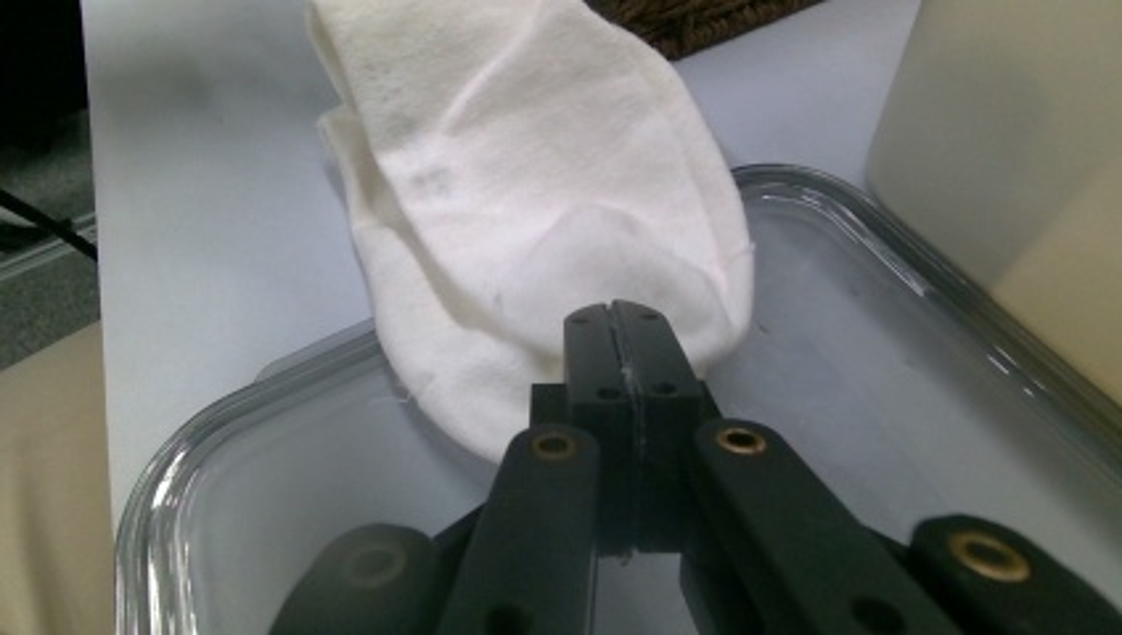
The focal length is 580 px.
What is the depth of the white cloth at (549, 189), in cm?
12.8
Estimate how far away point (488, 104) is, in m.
0.125
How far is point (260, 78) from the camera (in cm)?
22.7
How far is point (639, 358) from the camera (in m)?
0.079
